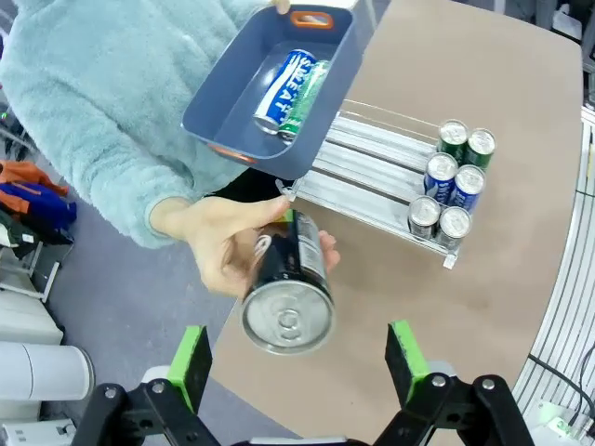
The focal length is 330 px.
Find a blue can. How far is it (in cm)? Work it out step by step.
Position in the image: (273, 109)
Edges: (271, 83), (296, 97)
Apparent size = √((296 − 271)² + (97 − 83)²) = 29 px
Actual size ≈ 4.1 cm
Distance from the camera = focal length × actual size ÷ apparent size = 330 × 4.1 ÷ 29 = 46.7 cm
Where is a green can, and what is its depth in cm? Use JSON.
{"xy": [453, 132], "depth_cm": 52.4}
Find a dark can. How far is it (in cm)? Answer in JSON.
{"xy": [424, 208], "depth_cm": 52.3}
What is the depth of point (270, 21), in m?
0.506
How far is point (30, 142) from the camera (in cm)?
294.9
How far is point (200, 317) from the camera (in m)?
1.690
